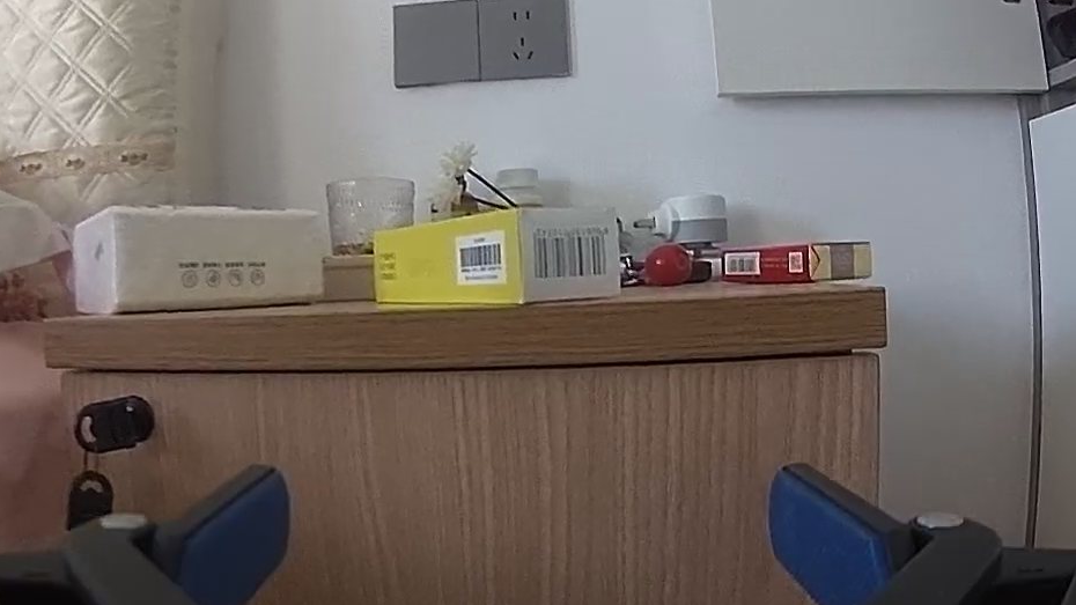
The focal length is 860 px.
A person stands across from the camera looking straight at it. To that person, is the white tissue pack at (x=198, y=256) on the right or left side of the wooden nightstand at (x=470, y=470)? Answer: right
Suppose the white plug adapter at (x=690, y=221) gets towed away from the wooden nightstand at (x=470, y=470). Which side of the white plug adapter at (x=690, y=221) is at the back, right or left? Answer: left
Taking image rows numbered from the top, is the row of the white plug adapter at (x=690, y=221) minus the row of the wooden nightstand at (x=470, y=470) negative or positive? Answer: negative
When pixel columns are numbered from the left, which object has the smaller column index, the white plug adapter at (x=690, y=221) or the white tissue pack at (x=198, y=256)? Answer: the white tissue pack
